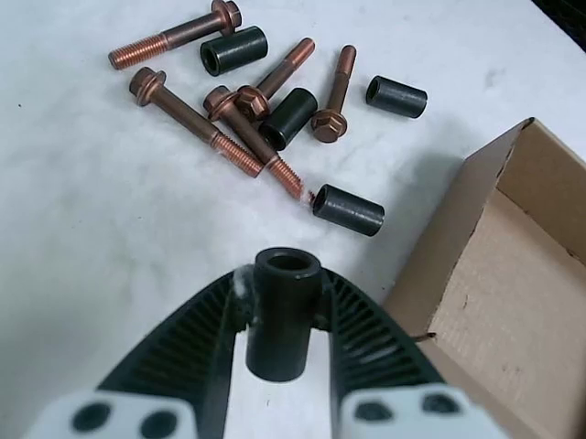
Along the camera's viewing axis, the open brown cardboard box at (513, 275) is 26.3 cm out.
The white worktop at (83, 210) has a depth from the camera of 18.3 cm.
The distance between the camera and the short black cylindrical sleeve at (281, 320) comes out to 11.6 cm.
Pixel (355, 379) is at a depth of 8.7 cm.
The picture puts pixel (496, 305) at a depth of 24.9 cm.
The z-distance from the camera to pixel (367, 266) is 22.6 cm.
